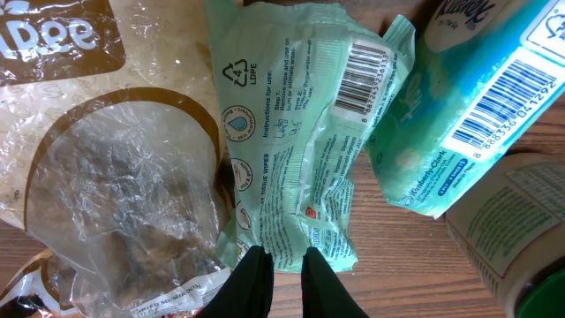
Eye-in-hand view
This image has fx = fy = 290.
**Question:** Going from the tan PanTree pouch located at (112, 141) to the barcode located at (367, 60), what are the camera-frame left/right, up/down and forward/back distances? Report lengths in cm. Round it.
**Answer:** 10 cm right; 3 cm up; 2 cm back.

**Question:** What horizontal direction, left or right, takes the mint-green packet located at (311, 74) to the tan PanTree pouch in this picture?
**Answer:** Left.

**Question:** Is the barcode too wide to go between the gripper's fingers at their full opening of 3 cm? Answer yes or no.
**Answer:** No.

